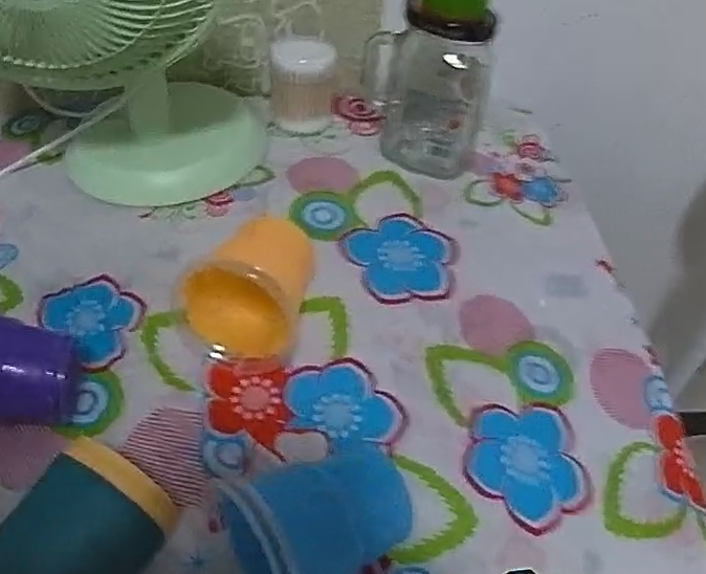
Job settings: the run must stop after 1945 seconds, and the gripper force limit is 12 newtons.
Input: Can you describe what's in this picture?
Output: A table with a flowery cloth holds a pale green fan, a glass jar with a handle, a small container of toothpicks, an orange cup and a blue cup lying on their sides, and parts of a purple object and a dark green one at the left.
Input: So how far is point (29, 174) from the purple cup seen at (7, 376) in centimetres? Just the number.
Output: 27.2
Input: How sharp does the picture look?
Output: Somewhat soft and grainy
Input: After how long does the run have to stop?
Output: 1945 seconds
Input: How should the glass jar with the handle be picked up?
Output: Gently, by its handle, keeping it upright
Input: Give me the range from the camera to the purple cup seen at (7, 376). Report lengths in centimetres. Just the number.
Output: 30.5
